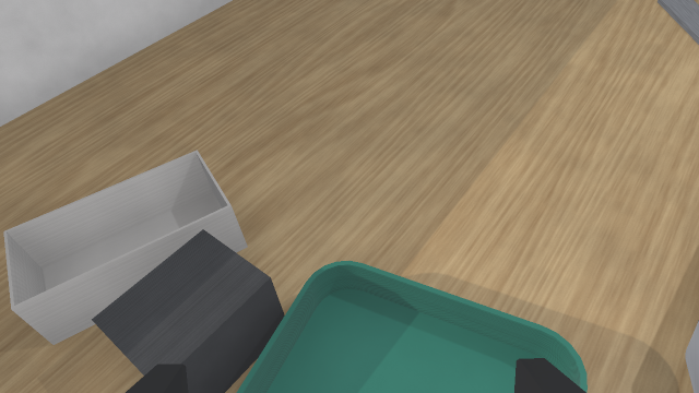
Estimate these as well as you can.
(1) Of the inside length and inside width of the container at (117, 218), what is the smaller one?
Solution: 68 mm
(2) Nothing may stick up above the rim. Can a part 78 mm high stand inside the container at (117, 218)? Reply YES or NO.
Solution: NO
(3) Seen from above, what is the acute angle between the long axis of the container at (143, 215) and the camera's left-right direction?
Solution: 32 degrees
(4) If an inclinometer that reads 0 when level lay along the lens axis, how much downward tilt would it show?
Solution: 46 degrees
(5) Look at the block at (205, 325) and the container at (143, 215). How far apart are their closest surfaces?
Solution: 17 mm
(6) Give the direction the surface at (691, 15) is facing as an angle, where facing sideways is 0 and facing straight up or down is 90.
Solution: 90 degrees
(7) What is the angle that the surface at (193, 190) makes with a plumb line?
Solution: 0 degrees
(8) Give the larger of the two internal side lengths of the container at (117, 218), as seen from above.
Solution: 134 mm
